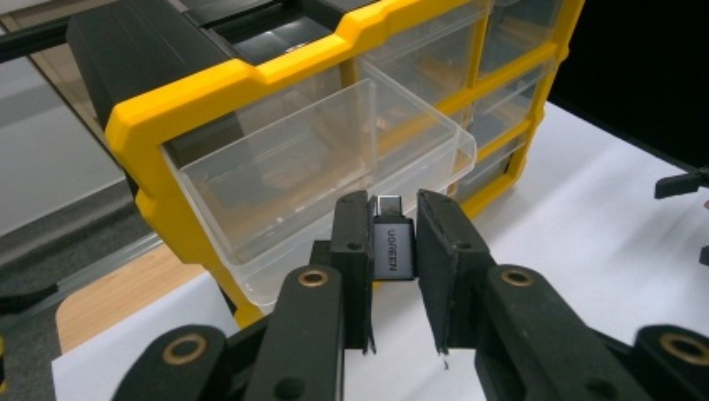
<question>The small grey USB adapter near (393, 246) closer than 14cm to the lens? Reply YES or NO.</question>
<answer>YES</answer>
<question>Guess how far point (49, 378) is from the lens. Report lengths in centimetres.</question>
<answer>100.7cm, roughly.</answer>
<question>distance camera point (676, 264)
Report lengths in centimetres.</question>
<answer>The camera is 42.4cm from point (676, 264).</answer>
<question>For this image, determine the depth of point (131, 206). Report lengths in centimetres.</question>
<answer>The camera is 138.0cm from point (131, 206).</answer>
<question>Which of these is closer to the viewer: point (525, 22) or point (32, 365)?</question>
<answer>Point (525, 22) is the nearer one.</answer>
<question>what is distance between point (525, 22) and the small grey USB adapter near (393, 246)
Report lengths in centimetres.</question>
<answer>Straight line: 31.3cm.</answer>
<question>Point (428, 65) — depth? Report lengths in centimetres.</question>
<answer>Maybe 26.7cm.</answer>
